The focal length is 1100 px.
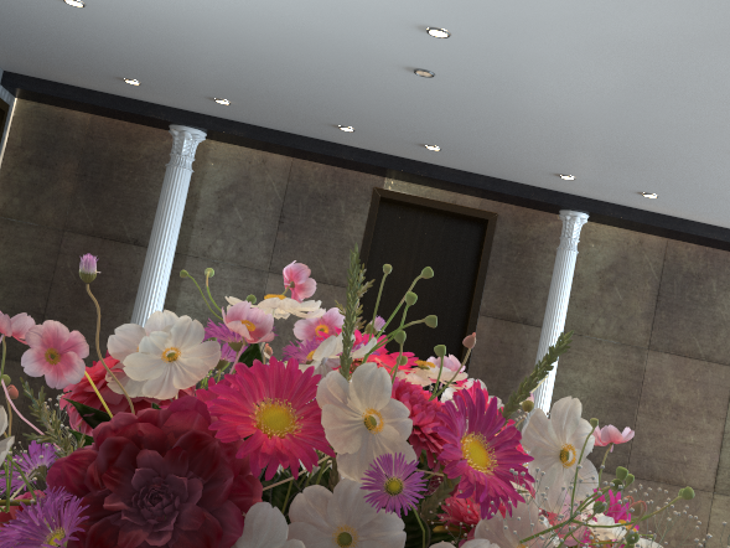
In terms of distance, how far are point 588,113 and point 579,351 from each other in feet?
9.92

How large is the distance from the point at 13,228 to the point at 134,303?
1032 mm

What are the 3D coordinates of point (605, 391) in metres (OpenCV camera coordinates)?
(1.87, 0.91, 8.43)

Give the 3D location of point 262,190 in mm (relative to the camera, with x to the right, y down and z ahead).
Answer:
(-774, -635, 8457)

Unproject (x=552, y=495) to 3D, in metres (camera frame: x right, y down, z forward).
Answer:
(0.11, 0.13, 0.66)

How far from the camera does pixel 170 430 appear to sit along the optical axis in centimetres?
60

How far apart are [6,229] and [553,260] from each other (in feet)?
13.5

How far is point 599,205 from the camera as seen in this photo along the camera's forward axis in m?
8.11

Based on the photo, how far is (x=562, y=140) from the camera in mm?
6560

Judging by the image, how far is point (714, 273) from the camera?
8.54 m

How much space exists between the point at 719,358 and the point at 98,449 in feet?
27.7

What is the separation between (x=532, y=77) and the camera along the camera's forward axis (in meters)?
5.42

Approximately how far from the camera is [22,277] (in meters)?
8.34

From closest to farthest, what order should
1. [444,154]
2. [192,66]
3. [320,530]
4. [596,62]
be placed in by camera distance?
[320,530]
[596,62]
[192,66]
[444,154]

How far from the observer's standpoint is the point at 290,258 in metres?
8.42

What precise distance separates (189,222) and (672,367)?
389 centimetres

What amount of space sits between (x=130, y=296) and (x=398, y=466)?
26.2 ft

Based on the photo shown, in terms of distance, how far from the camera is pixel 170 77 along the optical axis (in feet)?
23.4

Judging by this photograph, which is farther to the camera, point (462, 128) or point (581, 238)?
point (581, 238)

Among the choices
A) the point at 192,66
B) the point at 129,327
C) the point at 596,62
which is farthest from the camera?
the point at 192,66

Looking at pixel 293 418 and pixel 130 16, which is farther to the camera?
pixel 130 16

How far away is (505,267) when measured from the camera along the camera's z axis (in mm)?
8477

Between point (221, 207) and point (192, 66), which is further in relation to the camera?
point (221, 207)
